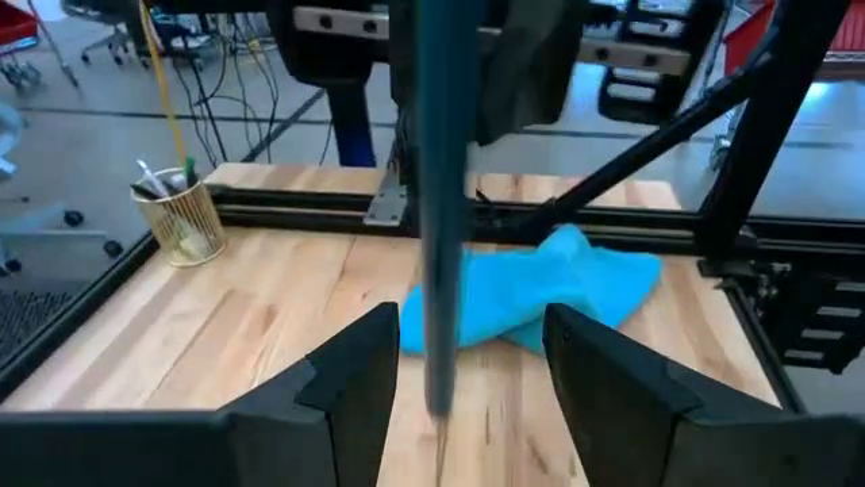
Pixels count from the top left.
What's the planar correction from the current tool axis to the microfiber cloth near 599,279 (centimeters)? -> Shift 17.3cm right and 14.6cm down.
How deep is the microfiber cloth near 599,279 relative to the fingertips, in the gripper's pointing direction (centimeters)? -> Around 35.7cm forward.
